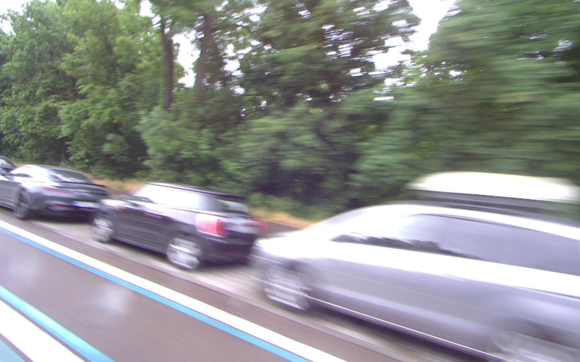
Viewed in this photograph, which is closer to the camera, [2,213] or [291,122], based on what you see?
[2,213]

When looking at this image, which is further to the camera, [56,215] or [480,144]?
[56,215]

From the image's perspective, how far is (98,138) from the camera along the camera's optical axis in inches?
776

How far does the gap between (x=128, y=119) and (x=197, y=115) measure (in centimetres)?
462

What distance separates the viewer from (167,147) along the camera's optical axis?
15007 millimetres

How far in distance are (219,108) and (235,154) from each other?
2745 mm

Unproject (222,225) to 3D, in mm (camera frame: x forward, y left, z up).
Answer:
(5758, 1160, -742)

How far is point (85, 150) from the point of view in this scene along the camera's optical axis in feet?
73.4

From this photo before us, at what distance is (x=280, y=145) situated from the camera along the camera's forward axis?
37.6ft

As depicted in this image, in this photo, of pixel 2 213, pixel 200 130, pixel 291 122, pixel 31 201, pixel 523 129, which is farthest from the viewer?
pixel 200 130

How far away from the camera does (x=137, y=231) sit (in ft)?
20.7

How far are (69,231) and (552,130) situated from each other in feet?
34.8

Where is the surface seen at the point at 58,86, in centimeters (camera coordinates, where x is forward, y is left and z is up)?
(2365, 1586, 621)

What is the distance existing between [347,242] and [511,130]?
5317 millimetres

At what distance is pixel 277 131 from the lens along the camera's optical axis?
1105cm

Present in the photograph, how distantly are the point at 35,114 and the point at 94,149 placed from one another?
4.99 metres

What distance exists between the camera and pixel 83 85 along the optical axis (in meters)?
21.0

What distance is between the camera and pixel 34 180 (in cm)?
869

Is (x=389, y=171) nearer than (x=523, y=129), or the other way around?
(x=523, y=129)

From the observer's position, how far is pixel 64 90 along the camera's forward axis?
2439 centimetres

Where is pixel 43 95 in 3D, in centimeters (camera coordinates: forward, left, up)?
(2480, 1769, 589)

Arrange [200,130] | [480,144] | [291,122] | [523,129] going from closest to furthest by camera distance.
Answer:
[523,129] < [480,144] < [291,122] < [200,130]

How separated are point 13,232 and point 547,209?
29.9ft
